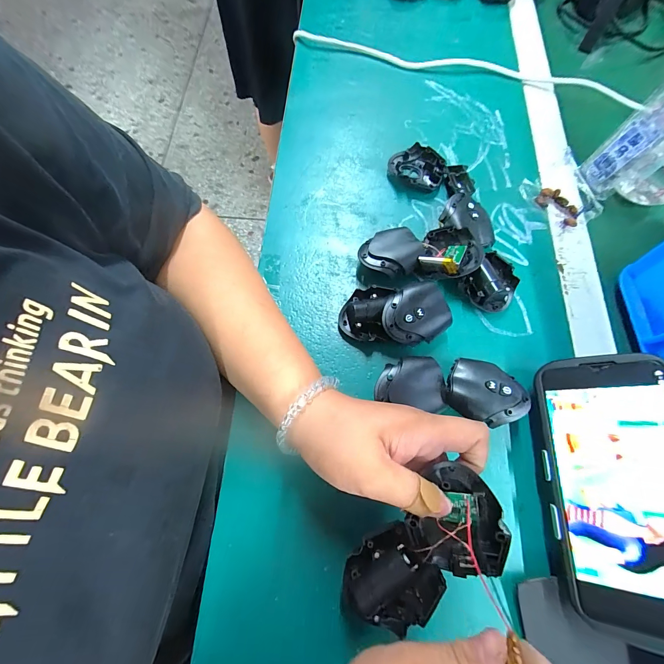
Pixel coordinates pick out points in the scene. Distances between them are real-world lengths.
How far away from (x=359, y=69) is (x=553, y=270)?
360 millimetres

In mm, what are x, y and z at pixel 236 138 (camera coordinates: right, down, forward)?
(-417, -842, 1401)

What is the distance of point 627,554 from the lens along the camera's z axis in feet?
0.670

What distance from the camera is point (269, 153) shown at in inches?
53.88

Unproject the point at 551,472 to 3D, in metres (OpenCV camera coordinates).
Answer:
(0.163, 0.105, 0.240)

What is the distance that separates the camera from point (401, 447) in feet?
0.620

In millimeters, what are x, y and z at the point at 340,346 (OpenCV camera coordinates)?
(8, 13, 295)

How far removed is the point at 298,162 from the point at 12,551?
385 millimetres

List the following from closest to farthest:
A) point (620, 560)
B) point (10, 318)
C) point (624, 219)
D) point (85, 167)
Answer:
point (10, 318)
point (85, 167)
point (620, 560)
point (624, 219)

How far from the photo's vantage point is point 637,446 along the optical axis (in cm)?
21.7

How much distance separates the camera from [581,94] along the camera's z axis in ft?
1.343

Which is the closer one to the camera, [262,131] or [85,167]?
[85,167]

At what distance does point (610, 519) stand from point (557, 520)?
0.030 m

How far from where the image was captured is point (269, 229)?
338mm

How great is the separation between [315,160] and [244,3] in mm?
774

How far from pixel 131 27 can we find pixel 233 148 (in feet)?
3.340

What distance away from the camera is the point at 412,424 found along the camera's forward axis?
0.193 metres

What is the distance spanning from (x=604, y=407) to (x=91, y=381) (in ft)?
1.058

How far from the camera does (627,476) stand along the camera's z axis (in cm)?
21.6

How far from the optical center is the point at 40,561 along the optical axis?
13.3 centimetres

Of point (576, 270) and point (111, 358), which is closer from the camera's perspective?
point (111, 358)

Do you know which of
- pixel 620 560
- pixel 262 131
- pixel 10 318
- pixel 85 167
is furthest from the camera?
pixel 262 131
